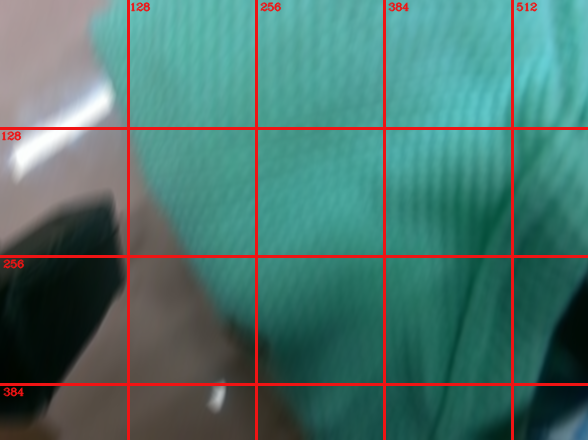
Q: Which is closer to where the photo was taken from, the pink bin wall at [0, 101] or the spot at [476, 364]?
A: spot at [476, 364]
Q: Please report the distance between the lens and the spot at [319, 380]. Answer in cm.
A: 8.0
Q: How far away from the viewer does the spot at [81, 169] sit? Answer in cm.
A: 10.0
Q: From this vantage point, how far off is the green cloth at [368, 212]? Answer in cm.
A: 7.0
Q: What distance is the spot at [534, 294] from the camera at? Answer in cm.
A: 6.3
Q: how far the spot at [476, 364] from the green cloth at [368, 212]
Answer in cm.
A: 3.3
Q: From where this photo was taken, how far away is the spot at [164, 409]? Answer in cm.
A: 10.9
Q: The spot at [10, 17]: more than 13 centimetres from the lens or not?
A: No
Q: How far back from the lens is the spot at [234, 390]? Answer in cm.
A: 11.0
